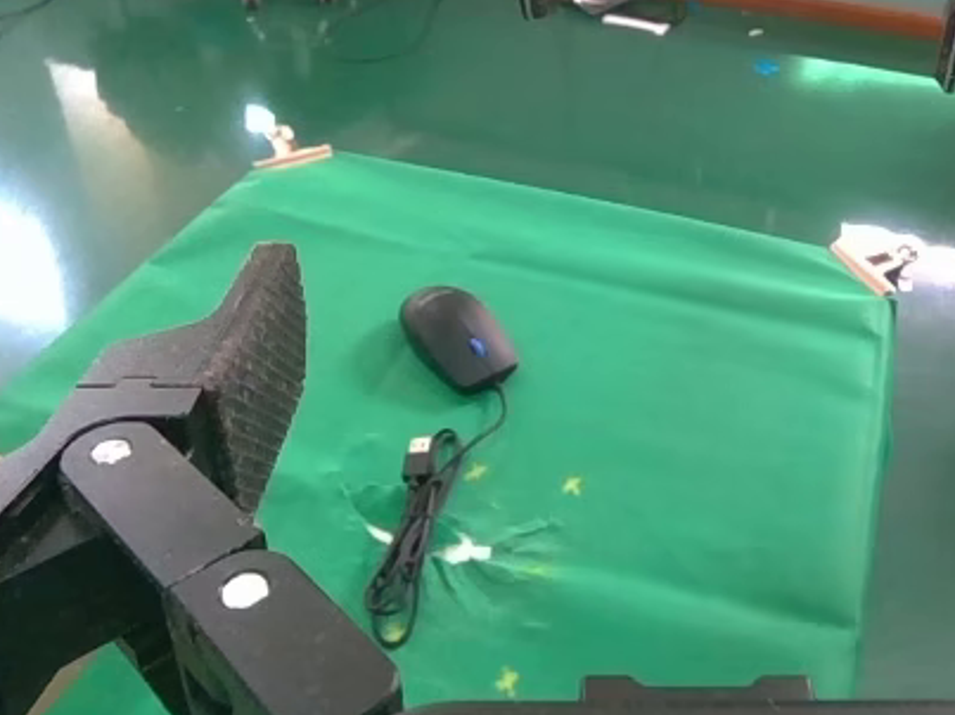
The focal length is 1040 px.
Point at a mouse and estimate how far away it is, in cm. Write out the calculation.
Pixel: (458, 339)
Endpoints: (422, 289), (494, 386)
Size in the image = √((494 − 422)² + (386 − 289)²) = 121 px
Actual size ≈ 8.7 cm
Depth = focal length × actual size / size in the image = 1040 × 8.7 / 121 = 74.8 cm
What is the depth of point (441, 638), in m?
0.569
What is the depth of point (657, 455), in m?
0.689
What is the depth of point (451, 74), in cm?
291.7
